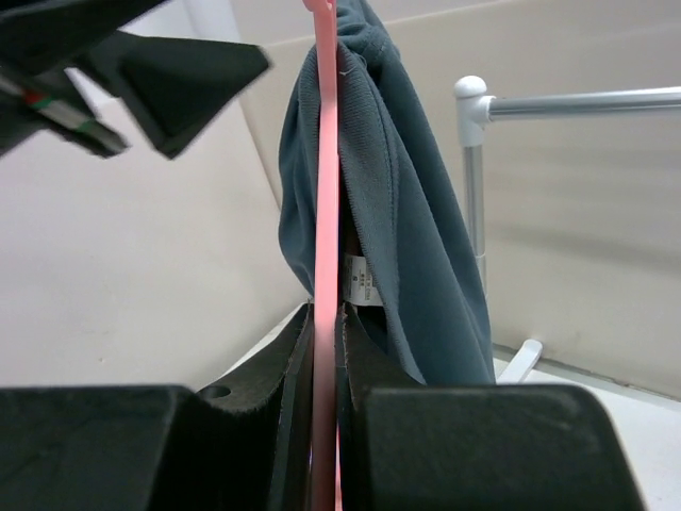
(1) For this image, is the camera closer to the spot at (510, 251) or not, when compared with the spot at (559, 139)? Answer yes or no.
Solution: no
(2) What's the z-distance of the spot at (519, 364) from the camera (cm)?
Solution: about 70.8 cm
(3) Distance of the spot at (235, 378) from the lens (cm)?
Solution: about 8.6 cm
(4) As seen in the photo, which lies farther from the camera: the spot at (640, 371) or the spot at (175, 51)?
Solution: the spot at (640, 371)
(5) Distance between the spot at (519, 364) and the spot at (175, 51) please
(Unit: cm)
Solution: about 68.7 cm
